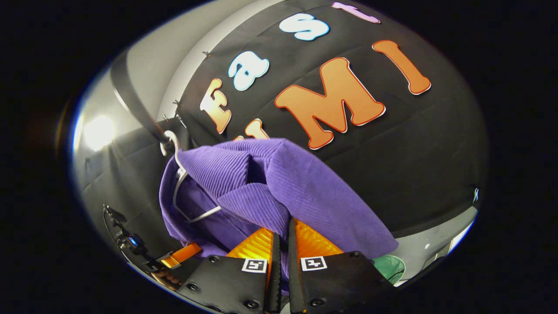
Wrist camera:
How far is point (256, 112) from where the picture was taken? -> 611 millimetres
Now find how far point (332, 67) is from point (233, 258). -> 621 millimetres
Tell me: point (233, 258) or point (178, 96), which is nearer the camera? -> point (233, 258)
